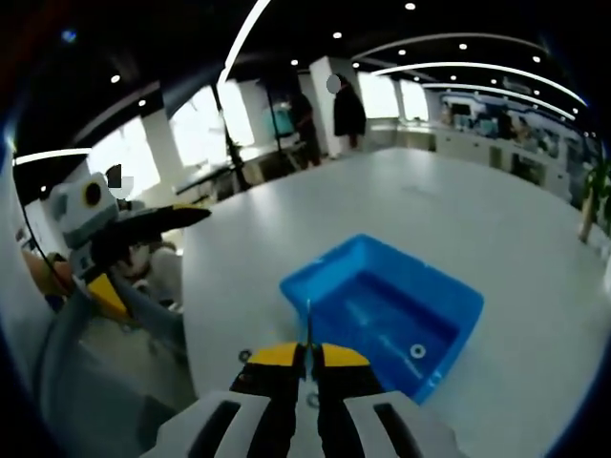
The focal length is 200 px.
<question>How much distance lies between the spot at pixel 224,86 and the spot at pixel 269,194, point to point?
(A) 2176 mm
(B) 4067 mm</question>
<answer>(B) 4067 mm</answer>
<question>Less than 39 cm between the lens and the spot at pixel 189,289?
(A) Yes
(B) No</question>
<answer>(A) Yes</answer>
